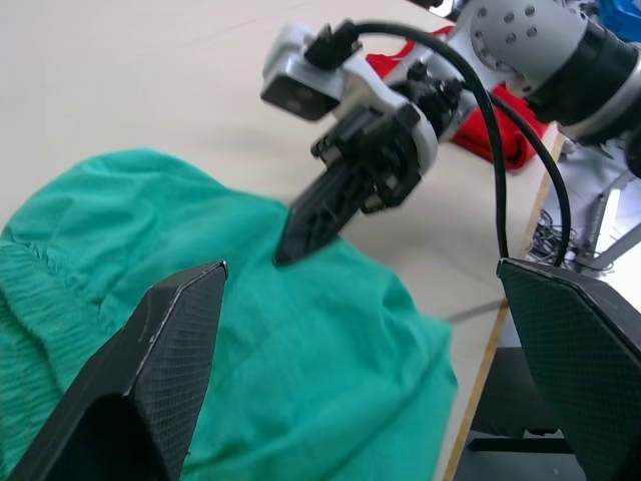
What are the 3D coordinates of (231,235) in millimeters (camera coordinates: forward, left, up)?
(217, 49, 2)

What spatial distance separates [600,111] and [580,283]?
0.225m

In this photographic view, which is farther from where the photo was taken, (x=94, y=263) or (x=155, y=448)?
(x=94, y=263)

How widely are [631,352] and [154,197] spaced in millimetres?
239

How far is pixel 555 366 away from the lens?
0.078 meters

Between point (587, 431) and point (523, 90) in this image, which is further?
point (523, 90)

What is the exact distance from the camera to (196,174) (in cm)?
25.4

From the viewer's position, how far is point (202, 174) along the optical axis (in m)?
0.255

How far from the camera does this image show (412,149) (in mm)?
215

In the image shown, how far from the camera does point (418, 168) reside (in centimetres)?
22.2

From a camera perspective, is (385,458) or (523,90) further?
(523,90)

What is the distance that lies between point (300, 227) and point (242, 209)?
3.8cm

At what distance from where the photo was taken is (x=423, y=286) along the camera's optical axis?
10.12 inches

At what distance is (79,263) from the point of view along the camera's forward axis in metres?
0.204

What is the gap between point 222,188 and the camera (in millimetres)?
247

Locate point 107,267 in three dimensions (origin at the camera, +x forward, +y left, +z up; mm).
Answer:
(209, 114, -14)

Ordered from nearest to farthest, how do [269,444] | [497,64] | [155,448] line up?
1. [155,448]
2. [269,444]
3. [497,64]

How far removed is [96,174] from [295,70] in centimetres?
13.7

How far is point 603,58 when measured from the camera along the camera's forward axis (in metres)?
0.225

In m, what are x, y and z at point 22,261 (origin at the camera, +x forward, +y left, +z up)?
(0.200, 0.153, -0.011)

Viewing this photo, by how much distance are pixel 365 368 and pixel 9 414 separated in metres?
0.155

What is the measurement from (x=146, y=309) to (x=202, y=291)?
0.052 feet

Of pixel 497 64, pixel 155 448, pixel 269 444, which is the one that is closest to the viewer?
pixel 155 448
